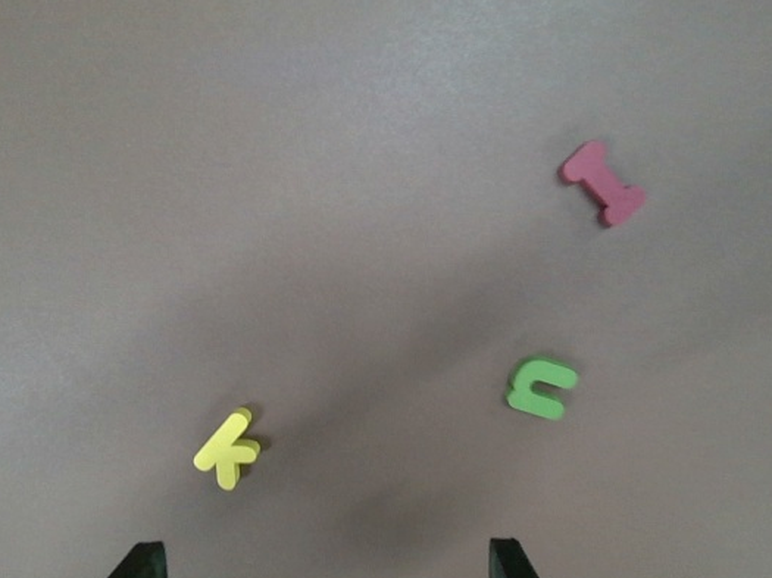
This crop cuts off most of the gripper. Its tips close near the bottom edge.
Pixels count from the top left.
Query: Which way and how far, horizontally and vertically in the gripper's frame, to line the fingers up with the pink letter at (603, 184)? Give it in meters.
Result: 0.101 m right and 0.113 m up
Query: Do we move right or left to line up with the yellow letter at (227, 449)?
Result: Left
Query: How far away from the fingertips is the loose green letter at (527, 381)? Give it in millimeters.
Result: Roughly 113 mm
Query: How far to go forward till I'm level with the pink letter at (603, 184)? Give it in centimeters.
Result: Roughly 6.2 cm
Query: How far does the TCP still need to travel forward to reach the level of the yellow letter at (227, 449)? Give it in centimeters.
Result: Roughly 8.5 cm
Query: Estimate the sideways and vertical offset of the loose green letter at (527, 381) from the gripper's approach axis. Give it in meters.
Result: 0.078 m right and 0.036 m up
